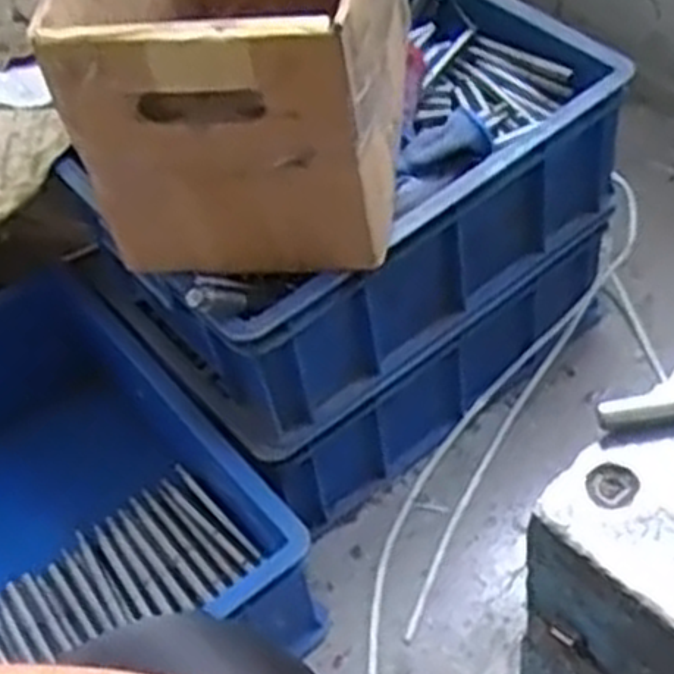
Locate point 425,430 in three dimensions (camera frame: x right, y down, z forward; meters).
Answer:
(0.079, 0.084, 0.976)

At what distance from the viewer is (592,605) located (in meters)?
0.45

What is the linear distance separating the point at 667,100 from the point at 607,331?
0.38 meters

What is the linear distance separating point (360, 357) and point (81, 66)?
1.014 ft

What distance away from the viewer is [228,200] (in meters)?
0.73

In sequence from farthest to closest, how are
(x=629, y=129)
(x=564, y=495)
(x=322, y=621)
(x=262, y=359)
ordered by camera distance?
1. (x=629, y=129)
2. (x=322, y=621)
3. (x=262, y=359)
4. (x=564, y=495)

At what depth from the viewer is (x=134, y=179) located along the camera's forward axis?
2.344 feet

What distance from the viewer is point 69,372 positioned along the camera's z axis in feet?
3.33

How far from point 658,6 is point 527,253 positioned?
1.614ft

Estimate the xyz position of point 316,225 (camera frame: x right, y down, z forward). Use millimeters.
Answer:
(-13, -74, 729)

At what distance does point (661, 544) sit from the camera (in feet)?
1.42

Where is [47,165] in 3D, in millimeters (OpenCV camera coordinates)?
(-228, -136, 880)

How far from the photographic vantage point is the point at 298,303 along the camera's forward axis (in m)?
0.75

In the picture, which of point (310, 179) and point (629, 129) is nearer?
point (310, 179)

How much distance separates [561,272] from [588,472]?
0.52m

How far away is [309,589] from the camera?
90.5 cm

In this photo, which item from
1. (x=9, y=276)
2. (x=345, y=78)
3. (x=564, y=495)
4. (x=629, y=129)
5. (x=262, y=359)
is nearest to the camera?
(x=564, y=495)

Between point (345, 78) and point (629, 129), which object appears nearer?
point (345, 78)

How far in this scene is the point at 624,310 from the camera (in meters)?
1.05

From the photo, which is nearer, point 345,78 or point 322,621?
point 345,78

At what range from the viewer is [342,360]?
0.83 metres

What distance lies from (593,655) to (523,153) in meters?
0.44

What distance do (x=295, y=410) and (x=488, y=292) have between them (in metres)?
0.20
